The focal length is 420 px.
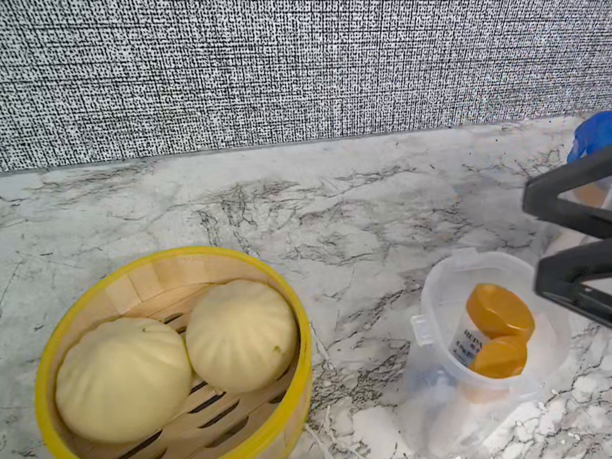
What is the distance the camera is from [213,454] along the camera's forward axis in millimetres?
267

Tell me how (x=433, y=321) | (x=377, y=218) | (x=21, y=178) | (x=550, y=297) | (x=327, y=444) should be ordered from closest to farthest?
(x=550, y=297) < (x=433, y=321) < (x=327, y=444) < (x=377, y=218) < (x=21, y=178)

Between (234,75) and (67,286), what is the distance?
26.6 cm

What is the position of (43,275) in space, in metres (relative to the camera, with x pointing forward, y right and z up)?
(0.390, -0.211, -0.039)

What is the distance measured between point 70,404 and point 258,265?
13.3 cm

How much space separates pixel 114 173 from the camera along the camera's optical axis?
472 mm

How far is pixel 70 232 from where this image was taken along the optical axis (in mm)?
420

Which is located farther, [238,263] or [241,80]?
[241,80]

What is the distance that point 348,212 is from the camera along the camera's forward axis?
17.29 inches

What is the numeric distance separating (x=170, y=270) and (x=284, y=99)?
273 mm

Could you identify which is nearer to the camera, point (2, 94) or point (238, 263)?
point (238, 263)

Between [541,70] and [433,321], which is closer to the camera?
[433,321]

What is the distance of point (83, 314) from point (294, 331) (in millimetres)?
132

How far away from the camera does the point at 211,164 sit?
483 millimetres

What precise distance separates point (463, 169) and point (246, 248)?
0.873ft

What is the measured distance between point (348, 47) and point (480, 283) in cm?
34.9

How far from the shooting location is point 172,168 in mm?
477

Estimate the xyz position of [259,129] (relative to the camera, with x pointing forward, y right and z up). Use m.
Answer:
(0.525, -0.049, 0.106)

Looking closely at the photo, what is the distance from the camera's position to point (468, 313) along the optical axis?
9.34 inches

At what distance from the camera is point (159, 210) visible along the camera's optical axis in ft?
1.436

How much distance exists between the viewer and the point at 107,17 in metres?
0.466

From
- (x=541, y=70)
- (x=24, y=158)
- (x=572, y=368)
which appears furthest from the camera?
(x=541, y=70)

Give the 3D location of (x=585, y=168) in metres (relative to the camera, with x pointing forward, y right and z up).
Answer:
(0.165, 0.120, 0.025)
